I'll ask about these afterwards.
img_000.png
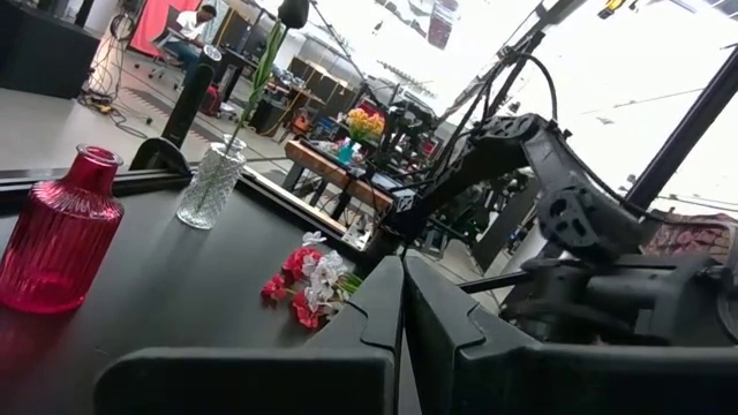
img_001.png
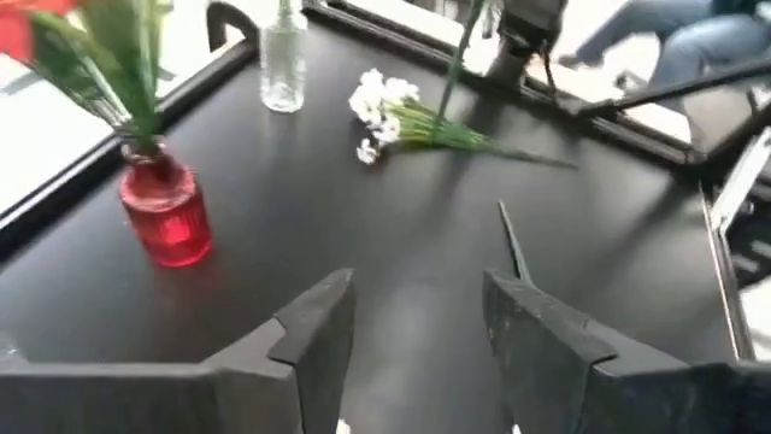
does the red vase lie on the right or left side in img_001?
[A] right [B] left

B

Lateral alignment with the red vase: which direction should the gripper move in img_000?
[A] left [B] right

A

